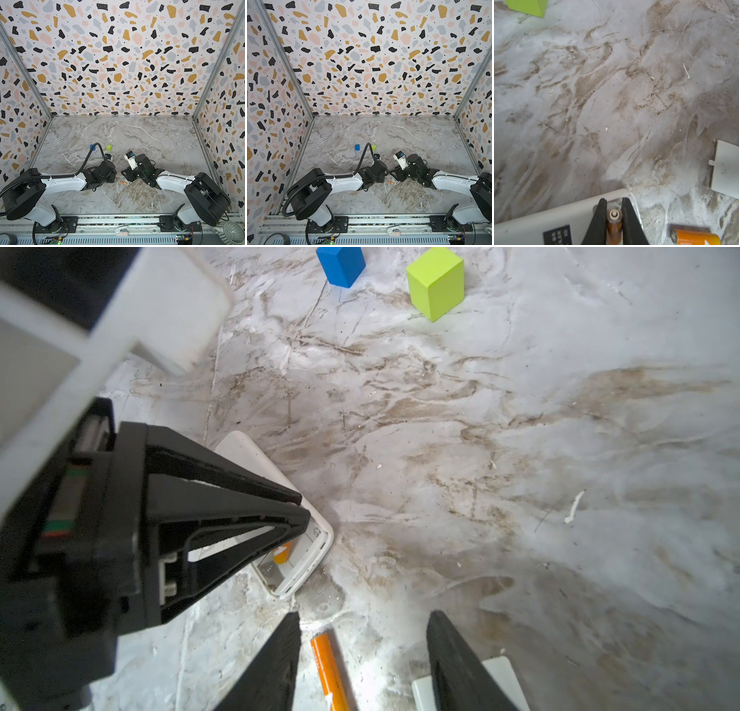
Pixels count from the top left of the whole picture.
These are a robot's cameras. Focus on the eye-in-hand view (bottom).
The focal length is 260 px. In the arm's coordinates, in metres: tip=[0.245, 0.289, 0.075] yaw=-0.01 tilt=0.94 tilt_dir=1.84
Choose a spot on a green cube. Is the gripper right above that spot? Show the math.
Green cube: pixel (435, 283)
Where the gripper would land: (398, 617)
Offset right in the picture ≈ 0.048 m
Offset up in the picture ≈ 0.197 m
Picture right, in the arm's axes = (cos(yaw), sin(yaw)) = (cos(-0.01), sin(-0.01)) = (1.000, -0.010)
Picture up, in the arm's axes = (-sin(yaw), cos(yaw)) = (0.010, 1.000)
Move = offset right × picture right + offset up × picture up = 0.048 × (1.000, -0.010) + 0.197 × (0.010, 1.000) = (0.050, 0.197) m
Goal = tip + move = (0.245, 0.289) + (0.050, 0.197) = (0.295, 0.486) m
Distance to move = √(0.050² + 0.197²) = 0.203 m
Lined up (within 0.02 m)? 0.203 ≥ 0.02, so no
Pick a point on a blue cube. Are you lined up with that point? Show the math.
Blue cube: pixel (340, 264)
Where the gripper would land: (398, 617)
Offset right in the picture ≈ -0.030 m
Offset up in the picture ≈ 0.271 m
Picture right, in the arm's axes = (cos(yaw), sin(yaw)) = (cos(-0.01), sin(-0.01)) = (1.000, -0.010)
Picture up, in the arm's axes = (-sin(yaw), cos(yaw)) = (0.010, 1.000)
Move = offset right × picture right + offset up × picture up = -0.030 × (1.000, -0.010) + 0.271 × (0.010, 1.000) = (-0.027, 0.271) m
Goal = tip + move = (0.245, 0.289) + (-0.027, 0.271) = (0.218, 0.560) m
Distance to move = √((-0.027)² + 0.271²) = 0.272 m
Lined up (within 0.02 m)? 0.272 ≥ 0.02, so no
